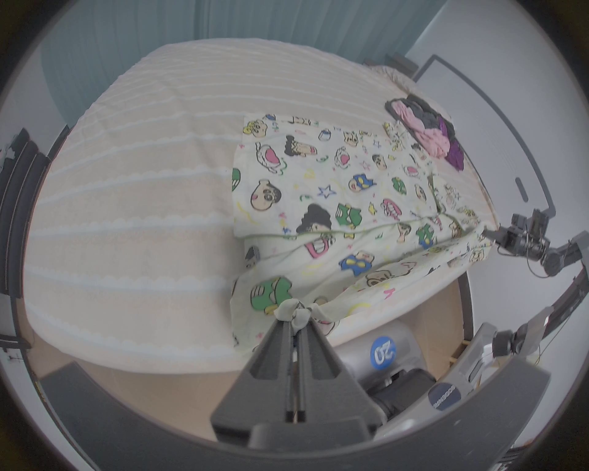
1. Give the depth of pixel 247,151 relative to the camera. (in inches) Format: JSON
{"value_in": 8.3}
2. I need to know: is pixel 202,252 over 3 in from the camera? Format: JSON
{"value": true}
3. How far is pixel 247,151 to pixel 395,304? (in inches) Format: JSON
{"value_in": 12.8}
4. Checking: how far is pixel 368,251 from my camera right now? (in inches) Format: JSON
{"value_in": 8.5}
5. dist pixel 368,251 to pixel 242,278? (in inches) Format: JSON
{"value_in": 6.8}
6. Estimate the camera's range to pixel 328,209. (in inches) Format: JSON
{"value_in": 8.7}
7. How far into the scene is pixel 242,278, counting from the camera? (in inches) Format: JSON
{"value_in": 6.6}
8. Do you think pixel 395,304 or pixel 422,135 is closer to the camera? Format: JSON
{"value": "pixel 395,304"}
